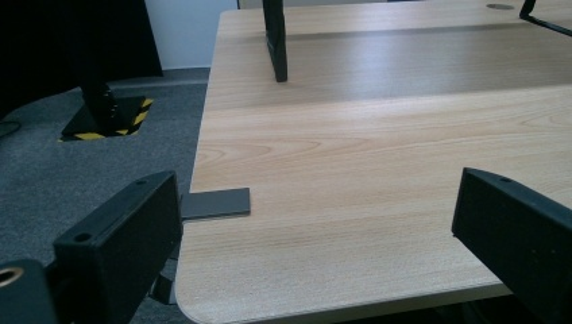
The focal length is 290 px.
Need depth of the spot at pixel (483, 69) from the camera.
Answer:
33.9 cm
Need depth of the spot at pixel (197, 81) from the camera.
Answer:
170.4 cm
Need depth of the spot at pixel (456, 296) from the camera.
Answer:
13.8 cm
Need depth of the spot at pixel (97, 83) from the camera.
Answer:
124.0 cm
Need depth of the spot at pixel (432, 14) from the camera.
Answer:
54.1 cm
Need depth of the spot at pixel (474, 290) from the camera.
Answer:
13.8 cm
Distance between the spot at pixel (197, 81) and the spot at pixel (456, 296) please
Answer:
175.6 cm
